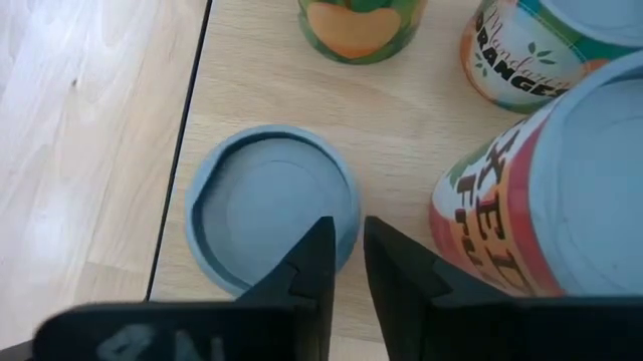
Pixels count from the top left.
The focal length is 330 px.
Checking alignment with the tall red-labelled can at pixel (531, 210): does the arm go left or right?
right
